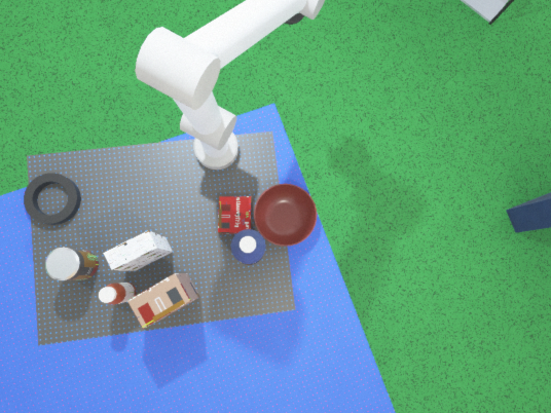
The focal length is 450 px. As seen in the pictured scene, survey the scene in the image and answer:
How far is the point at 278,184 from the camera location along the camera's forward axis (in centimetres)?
103.7

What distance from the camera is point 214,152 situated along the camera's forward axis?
100.3cm

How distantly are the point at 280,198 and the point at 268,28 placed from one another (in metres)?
0.437

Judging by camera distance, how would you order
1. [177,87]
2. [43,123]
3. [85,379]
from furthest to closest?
[43,123] → [85,379] → [177,87]

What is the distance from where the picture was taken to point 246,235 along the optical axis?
2.877ft

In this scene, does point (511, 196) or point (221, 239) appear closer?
point (221, 239)

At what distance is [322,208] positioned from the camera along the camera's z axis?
178.1 cm

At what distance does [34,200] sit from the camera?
1.035m

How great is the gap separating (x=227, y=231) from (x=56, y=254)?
0.349 metres

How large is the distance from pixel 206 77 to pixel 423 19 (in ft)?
5.348

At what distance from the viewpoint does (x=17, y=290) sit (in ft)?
3.345

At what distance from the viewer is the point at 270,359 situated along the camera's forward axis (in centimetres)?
102.1

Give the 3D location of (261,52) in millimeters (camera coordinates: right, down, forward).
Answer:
(-56, -628, 1864)

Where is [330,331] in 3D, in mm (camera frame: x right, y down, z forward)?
(127, 288, 1035)

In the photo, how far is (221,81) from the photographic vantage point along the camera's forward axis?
1.838 m

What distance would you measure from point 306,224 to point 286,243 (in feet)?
0.230

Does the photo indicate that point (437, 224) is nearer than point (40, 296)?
No

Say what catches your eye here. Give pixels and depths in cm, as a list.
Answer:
- box [138,252]: 87.4 cm
- bottle [117,293]: 91.5 cm
- bowl [285,215]: 106.6 cm
